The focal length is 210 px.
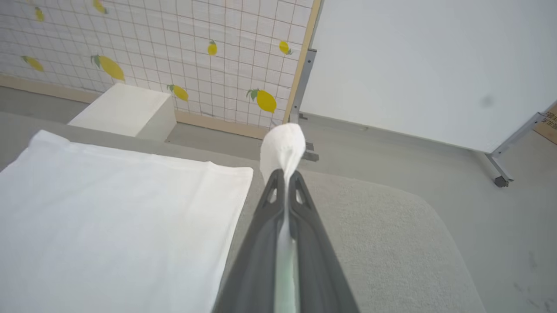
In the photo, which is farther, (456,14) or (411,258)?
(456,14)

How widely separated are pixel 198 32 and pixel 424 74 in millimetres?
870

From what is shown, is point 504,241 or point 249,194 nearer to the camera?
point 249,194

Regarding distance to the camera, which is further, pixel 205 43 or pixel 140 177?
pixel 205 43

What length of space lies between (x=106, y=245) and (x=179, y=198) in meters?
0.101

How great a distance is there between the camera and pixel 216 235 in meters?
0.292

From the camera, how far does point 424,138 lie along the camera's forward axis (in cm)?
109.3

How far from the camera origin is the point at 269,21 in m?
0.639

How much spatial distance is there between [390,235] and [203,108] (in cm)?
79.6

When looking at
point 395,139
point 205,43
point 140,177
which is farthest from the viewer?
point 395,139

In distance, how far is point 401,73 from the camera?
2.845ft

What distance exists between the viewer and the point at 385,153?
1083 millimetres

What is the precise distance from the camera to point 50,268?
0.226m

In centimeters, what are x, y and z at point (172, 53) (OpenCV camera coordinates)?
(-36.6, -35.5, 73.1)

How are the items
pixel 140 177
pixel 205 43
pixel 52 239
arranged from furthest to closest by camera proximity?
pixel 205 43 > pixel 140 177 > pixel 52 239

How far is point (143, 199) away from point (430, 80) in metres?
1.067

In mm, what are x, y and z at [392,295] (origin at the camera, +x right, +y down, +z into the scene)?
(154, 189, 286)

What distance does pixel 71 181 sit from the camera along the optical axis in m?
0.305

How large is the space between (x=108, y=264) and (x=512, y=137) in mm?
1554

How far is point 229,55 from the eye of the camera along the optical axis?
0.721m

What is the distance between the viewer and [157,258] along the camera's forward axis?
0.848 feet

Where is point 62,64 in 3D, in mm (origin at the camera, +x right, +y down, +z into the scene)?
(-846, -357, 796)

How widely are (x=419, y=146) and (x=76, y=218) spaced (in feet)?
4.489
